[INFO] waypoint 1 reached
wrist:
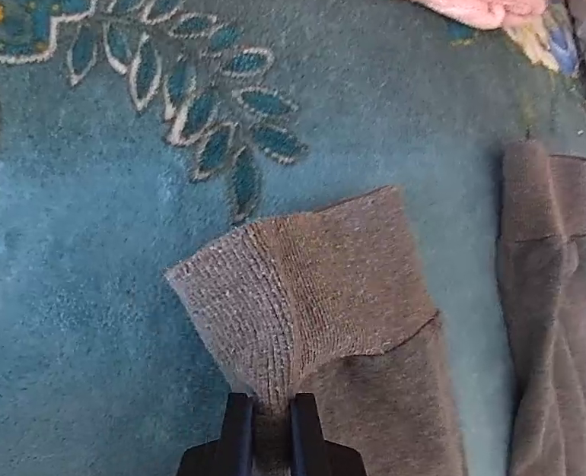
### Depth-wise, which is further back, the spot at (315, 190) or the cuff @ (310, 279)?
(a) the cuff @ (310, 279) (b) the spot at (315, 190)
(b) the spot at (315, 190)

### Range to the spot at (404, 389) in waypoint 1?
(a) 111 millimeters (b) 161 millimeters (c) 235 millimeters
(b) 161 millimeters

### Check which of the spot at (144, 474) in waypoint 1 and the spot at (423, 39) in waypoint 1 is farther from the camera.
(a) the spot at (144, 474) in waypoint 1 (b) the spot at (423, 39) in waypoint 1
(b) the spot at (423, 39) in waypoint 1

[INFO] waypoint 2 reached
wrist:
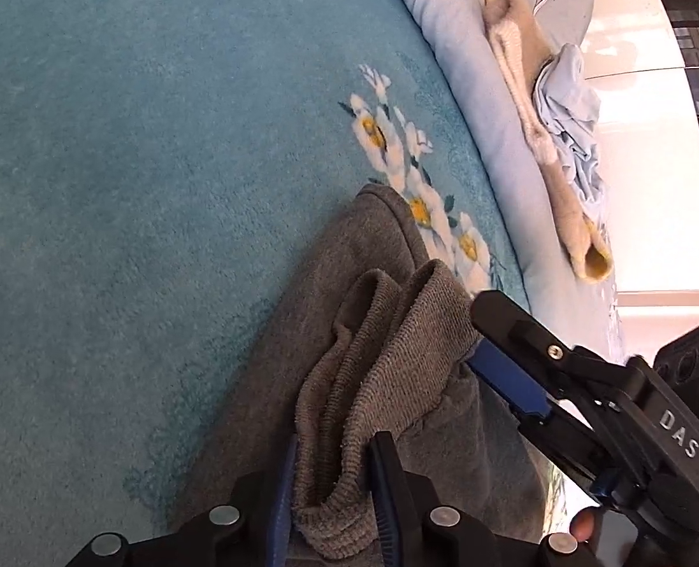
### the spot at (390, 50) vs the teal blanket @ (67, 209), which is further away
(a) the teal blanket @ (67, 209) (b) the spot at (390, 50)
(b) the spot at (390, 50)

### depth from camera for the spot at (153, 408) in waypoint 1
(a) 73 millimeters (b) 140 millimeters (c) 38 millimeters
(b) 140 millimeters

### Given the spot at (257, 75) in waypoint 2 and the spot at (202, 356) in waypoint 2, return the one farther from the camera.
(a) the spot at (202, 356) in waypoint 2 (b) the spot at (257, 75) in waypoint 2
(b) the spot at (257, 75) in waypoint 2

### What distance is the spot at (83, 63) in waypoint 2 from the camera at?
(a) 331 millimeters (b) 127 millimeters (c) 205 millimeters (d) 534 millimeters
(b) 127 millimeters

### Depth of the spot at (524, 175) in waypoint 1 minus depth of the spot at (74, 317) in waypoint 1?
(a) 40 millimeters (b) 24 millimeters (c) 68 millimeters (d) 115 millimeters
(d) 115 millimeters

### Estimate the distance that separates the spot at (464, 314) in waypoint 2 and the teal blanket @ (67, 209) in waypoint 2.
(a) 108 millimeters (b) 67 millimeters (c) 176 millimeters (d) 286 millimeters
(c) 176 millimeters

